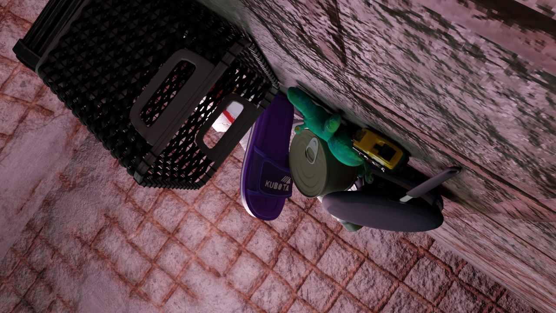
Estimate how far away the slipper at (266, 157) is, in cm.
81.9
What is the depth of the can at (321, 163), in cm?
74.7
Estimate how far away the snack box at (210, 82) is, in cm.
90.5
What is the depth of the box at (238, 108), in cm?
93.3
